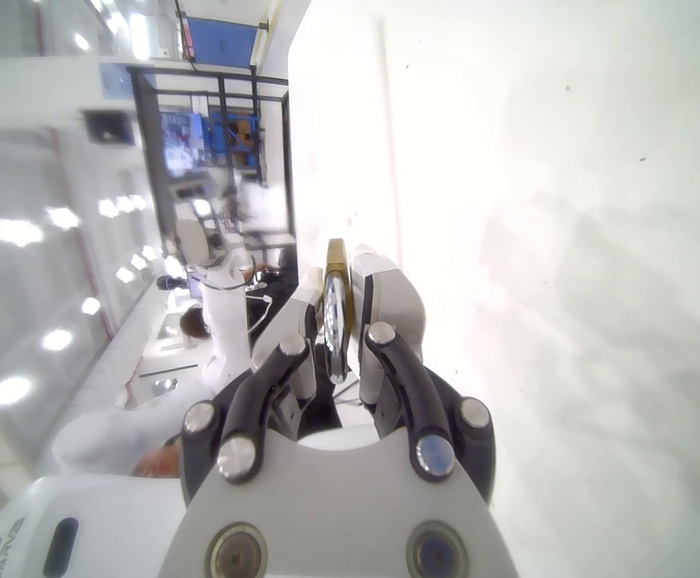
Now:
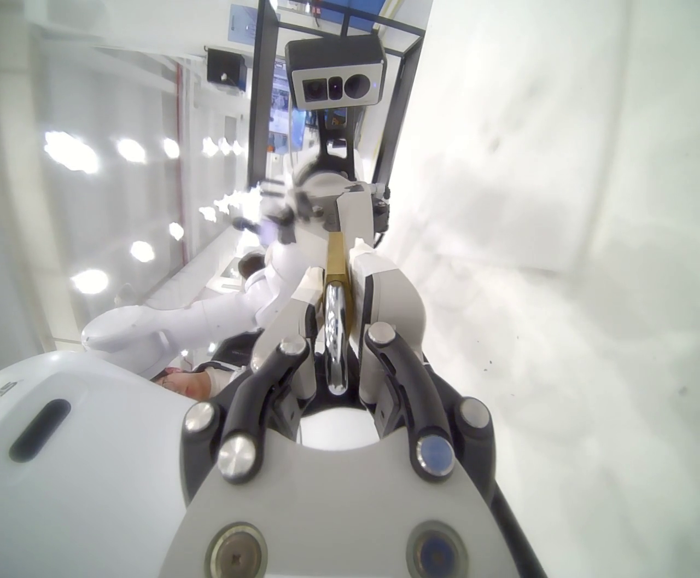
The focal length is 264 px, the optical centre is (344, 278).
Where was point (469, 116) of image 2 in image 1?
[334, 194]
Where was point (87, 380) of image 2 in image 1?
[81, 495]
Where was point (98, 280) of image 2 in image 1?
[18, 387]
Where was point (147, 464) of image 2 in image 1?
[159, 542]
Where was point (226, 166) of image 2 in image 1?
[132, 223]
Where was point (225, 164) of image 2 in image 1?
[130, 222]
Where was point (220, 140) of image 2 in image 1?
[119, 198]
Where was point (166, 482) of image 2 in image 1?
hidden
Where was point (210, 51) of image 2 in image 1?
[86, 113]
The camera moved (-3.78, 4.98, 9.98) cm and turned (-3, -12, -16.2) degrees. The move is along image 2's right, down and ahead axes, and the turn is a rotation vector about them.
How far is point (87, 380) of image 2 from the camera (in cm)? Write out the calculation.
Same point in image 1: (81, 495)
Lens distortion: too large to triangulate
Depth: about 28.7 cm
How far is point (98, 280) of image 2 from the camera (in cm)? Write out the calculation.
Same point in image 1: (18, 387)
Lens distortion: too large to triangulate
Depth: about 403.0 cm
